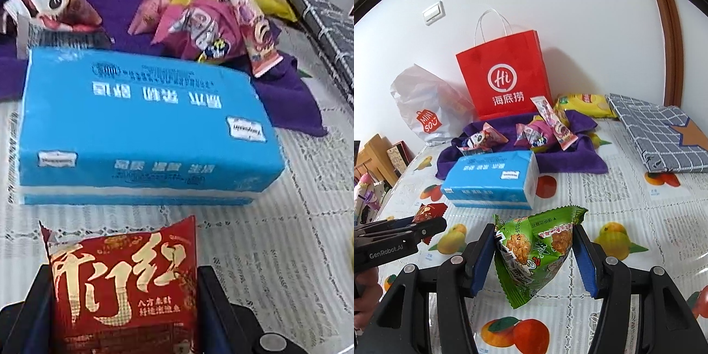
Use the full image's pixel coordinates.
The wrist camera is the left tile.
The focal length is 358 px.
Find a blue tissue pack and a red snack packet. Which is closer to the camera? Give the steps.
Blue tissue pack: at (143, 129), depth ≈ 18.5 cm
Red snack packet: at (123, 298), depth ≈ 9.6 cm
Compare the depths: 9.6 < 18.5
Closer to the camera: red snack packet
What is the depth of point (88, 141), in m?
0.175
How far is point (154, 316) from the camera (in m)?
0.093
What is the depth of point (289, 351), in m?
0.072
